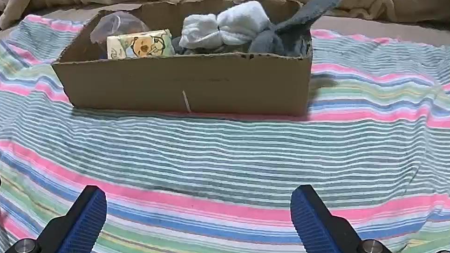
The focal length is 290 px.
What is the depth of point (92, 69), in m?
0.260
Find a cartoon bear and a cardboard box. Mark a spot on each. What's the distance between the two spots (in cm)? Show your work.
Cartoon bear: pixel (139, 45), depth ≈ 27.0 cm
Cardboard box: pixel (188, 84), depth ≈ 25.2 cm
Offset in the image plane ≈ 6.3 cm
Depth offset = 27.0 - 25.2 = 1.8 cm
Total distance = √(offset in the image plane² + depth offset²) = √(6.3² + 1.8²) = 6.6 cm
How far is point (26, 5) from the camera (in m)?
0.632
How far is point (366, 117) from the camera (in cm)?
23.0
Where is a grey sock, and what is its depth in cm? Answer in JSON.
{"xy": [299, 18], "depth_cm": 21.9}
